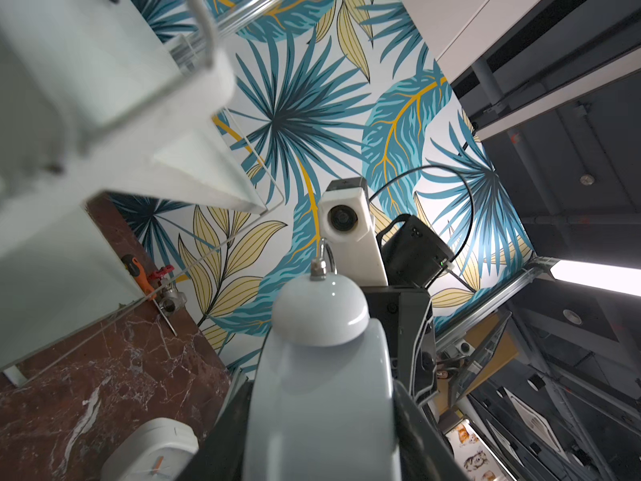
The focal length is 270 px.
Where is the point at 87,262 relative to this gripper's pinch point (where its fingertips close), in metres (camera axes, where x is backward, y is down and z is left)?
(-0.171, -0.030, 0.232)

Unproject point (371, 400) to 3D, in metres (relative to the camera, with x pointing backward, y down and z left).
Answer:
(-0.079, 0.044, -0.015)

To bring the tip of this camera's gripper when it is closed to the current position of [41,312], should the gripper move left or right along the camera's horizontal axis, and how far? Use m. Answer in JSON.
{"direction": "left", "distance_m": 0.208}

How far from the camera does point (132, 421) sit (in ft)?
1.314

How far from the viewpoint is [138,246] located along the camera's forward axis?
671mm

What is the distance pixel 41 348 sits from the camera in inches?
7.42

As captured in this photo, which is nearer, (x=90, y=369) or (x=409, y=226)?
(x=409, y=226)

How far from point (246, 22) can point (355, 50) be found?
0.998ft

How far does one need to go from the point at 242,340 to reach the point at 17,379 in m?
0.503

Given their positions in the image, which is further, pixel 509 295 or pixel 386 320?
pixel 509 295

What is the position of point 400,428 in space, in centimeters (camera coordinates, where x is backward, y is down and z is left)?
(-7.5, 4.9, -2.2)

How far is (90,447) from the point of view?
33.2 centimetres

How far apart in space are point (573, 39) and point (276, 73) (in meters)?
2.481

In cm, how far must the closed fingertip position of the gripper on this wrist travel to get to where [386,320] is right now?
11.0

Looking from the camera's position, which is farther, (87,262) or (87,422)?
(87,422)

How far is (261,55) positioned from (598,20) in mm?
2464

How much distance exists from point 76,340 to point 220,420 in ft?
1.533

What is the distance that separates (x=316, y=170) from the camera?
0.758m

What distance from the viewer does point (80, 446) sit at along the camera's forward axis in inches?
12.76

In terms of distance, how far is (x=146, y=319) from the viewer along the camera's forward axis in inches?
21.64

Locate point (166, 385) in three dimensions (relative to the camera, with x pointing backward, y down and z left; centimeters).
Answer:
(-50.1, 25.2, 28.6)

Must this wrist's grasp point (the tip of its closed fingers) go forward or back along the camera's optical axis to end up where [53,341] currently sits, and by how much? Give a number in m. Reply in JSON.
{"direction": "forward", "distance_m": 0.101}

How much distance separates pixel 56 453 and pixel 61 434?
0.020m

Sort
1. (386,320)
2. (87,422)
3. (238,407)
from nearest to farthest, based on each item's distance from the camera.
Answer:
(238,407), (386,320), (87,422)

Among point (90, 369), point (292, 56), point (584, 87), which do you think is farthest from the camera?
point (584, 87)

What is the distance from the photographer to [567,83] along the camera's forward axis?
1604 millimetres

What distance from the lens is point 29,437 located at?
287 mm
